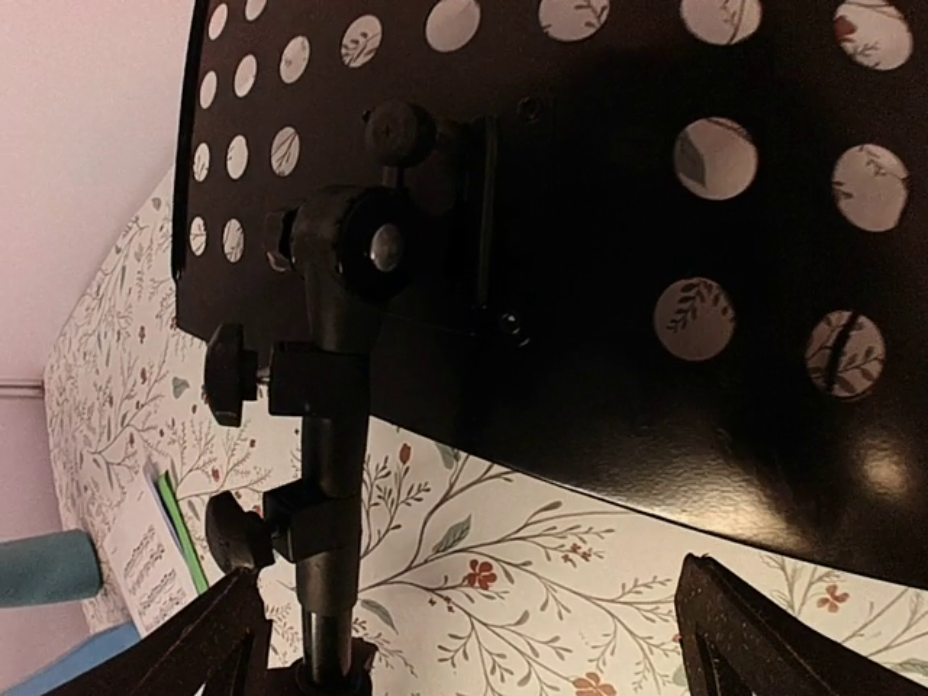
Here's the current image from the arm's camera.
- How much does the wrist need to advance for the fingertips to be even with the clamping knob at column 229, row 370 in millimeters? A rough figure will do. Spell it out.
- forty-two millimetres
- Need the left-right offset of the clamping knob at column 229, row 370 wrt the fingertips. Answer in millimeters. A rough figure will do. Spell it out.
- sixty-three millimetres to the left
